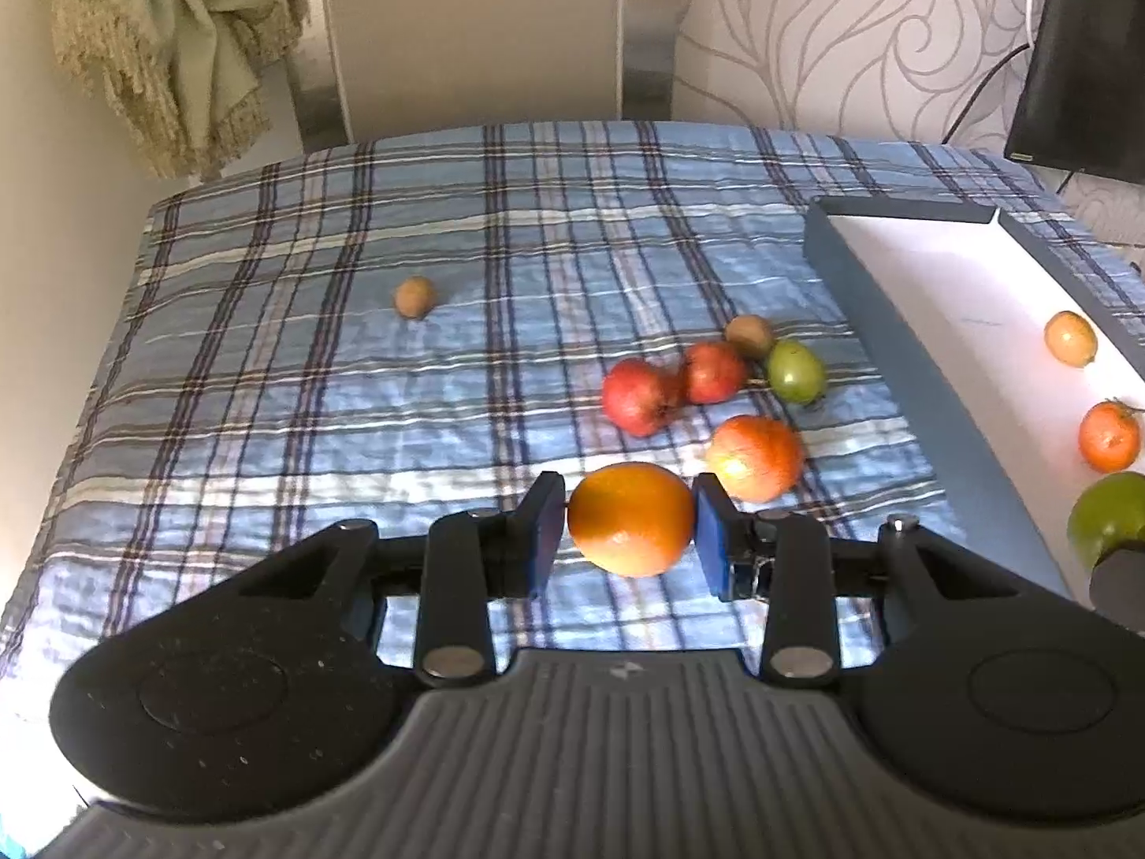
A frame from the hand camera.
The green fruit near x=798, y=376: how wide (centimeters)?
3.1
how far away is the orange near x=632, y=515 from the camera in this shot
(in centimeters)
12.9
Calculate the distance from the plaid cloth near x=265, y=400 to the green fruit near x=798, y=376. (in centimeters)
27.6
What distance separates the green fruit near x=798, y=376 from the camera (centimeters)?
27.3
